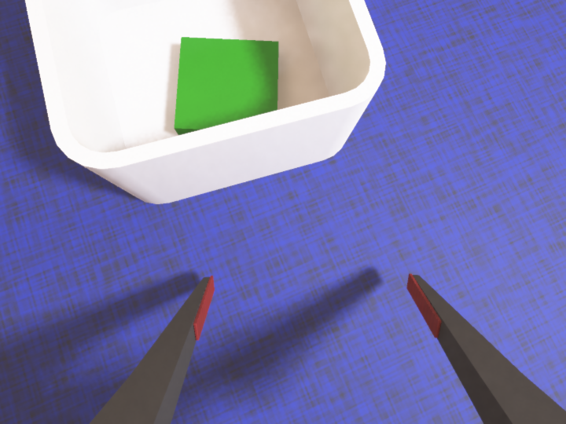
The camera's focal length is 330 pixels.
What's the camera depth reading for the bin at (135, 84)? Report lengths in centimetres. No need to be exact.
16
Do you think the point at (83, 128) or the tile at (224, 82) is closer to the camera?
point at (83, 128)
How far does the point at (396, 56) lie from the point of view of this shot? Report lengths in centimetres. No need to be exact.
17
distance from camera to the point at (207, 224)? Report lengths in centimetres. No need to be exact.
15
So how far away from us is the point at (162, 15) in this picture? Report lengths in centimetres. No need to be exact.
16
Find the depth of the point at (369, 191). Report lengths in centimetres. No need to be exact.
16
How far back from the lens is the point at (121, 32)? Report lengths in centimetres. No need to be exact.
16
